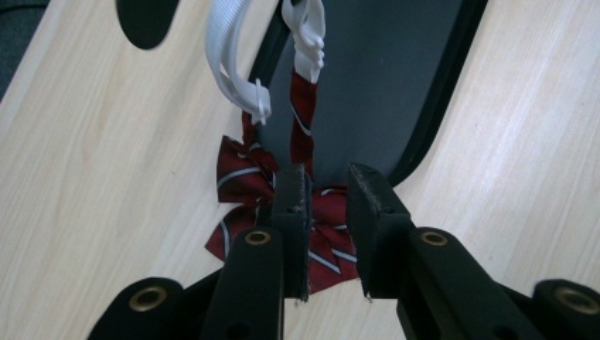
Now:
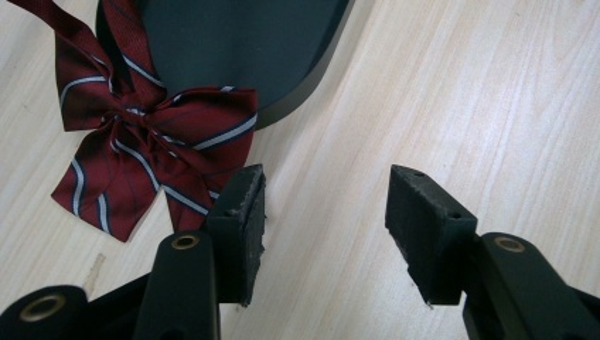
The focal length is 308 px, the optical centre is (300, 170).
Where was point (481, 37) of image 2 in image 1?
[550, 124]
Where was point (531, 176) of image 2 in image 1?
[587, 242]
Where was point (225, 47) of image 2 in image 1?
[336, 128]
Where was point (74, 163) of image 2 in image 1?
[222, 224]
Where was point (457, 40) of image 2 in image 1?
[530, 126]
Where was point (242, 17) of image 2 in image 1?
[349, 102]
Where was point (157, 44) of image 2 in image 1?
[279, 124]
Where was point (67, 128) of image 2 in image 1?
[220, 200]
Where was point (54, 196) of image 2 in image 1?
[207, 247]
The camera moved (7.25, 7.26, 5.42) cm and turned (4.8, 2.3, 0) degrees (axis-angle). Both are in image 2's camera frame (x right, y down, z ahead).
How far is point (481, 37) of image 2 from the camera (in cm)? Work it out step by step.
Same point in image 1: (550, 124)
Lens distortion: small
Corrected for the turn = (550, 124) rotated by (-4.8, -2.3, 0) degrees = (528, 151)
Disparity in y = 151 - 37 = 114 px
Pixels from centre = 151 - 170 = -19 px
Depth = (focal length * move down - pixels from centre * move ahead) / disparity = (308 * 7.26 - (-19) * 5.42) / 114 = (2236.08 - (-102.98)) / 114 = 2339.06 / 114 = 20.5 cm
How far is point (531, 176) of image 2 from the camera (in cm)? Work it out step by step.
Same point in image 1: (587, 242)
Lens distortion: small
Corrected for the turn = (587, 242) rotated by (-4.8, -2.3, 0) degrees = (571, 267)
Disparity in y = 267 - 176 = 91 px
Pixels from centre = 267 - 170 = 97 px
Depth = (focal length * move down - pixels from centre * move ahead) / disparity = (308 * 7.26 - 97 * 5.42) / 91 = (2236.08 - 525.74) / 91 = 1710.34 / 91 = 18.8 cm
